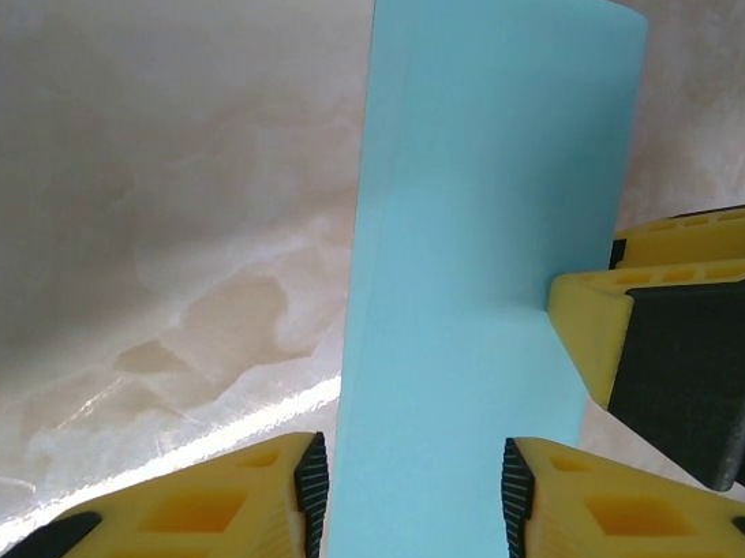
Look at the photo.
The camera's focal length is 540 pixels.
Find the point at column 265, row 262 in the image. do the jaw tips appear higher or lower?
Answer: Lower
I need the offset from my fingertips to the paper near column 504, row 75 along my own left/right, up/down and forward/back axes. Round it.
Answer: Right: 3 centimeters; up: 5 centimeters; forward: 11 centimeters
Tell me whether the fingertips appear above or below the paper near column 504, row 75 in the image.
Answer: Below
